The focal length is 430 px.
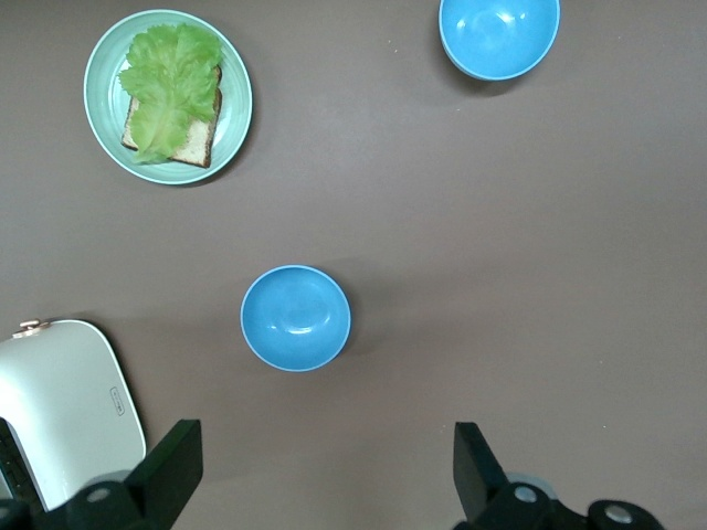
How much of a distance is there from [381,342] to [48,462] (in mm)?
394

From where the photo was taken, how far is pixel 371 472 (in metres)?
0.61

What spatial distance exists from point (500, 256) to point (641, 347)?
0.24 metres

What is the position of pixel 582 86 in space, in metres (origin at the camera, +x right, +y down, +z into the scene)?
(0.284, -0.230, 0.533)

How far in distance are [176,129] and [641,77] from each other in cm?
57.7

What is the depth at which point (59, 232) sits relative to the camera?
55.4 centimetres

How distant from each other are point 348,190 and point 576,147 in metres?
0.30

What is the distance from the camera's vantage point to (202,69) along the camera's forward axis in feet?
1.62

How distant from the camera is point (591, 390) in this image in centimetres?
59.8

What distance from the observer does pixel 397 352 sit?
0.59m

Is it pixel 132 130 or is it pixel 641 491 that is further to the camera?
pixel 641 491

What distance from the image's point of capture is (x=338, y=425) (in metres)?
0.60

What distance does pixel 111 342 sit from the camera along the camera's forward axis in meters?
0.58

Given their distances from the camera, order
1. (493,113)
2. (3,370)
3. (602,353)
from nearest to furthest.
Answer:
(3,370)
(493,113)
(602,353)

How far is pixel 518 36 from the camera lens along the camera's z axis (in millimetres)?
513

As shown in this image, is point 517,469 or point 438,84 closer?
point 438,84

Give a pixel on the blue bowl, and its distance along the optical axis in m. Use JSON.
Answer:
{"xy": [295, 317], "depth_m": 0.568}

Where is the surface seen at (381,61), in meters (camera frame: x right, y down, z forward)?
(0.030, -0.258, 0.526)
